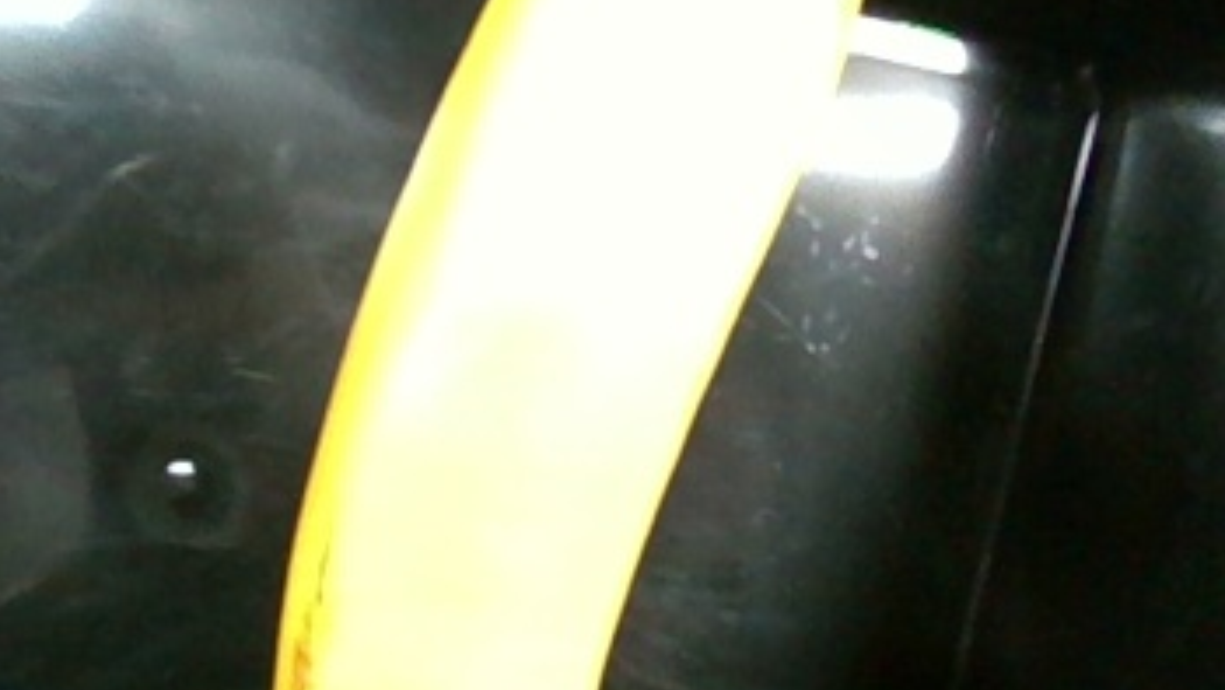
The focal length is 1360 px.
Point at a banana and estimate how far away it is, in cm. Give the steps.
Pixel: (652, 61)
Edges: (341, 373), (675, 467)
Size in the image = sqrt((675 - 341)^2 + (467 - 373)^2) = 347 px
Actual size ≈ 3.5 cm
Depth = focal length * actual size / size in the image = 1360 * 3.5 / 347 = 13.7 cm
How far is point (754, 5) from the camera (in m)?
0.127
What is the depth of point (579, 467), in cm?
13.3
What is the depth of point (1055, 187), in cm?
24.6
